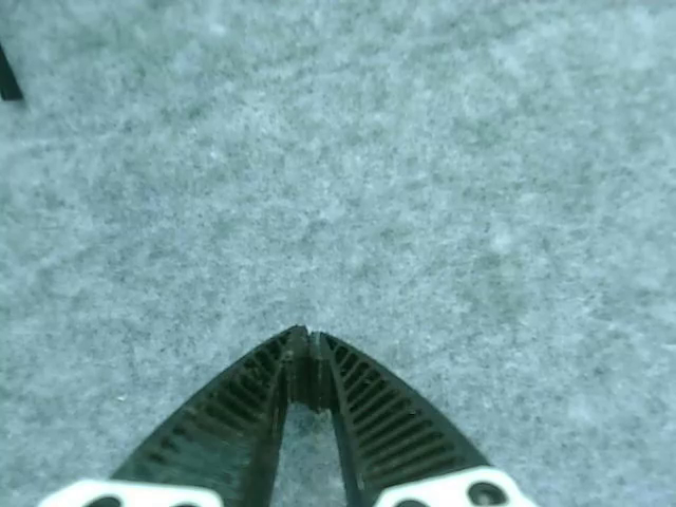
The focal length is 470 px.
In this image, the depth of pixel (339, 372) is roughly 0.106 m.
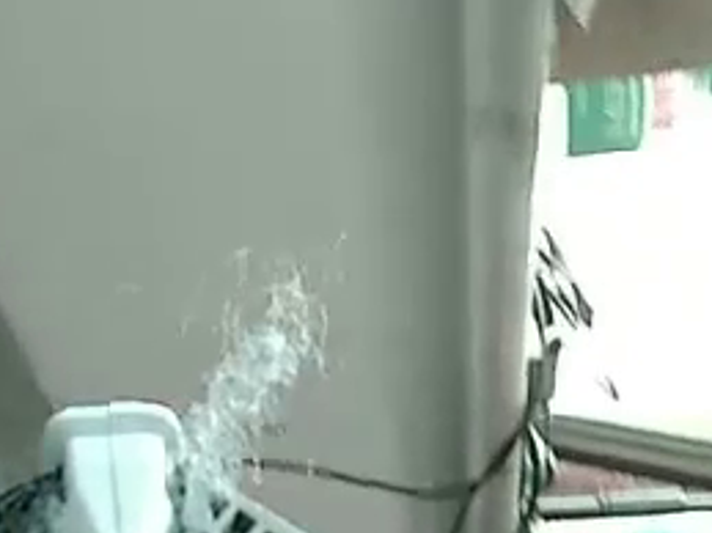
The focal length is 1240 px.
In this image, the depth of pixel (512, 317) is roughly 0.616 m.
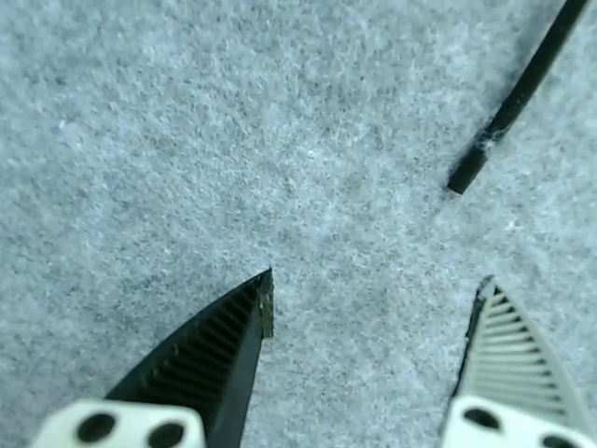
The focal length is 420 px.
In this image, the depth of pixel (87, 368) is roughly 0.154 m.
